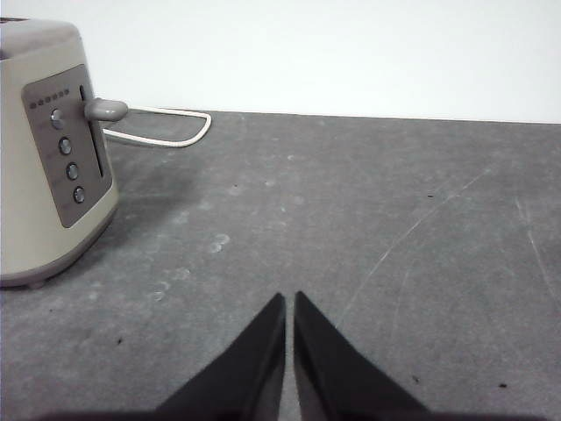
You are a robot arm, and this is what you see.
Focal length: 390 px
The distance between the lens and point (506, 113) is 68.5 cm.
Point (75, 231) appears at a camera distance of 32.2 cm.
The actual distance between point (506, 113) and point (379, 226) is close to 43.8 cm.
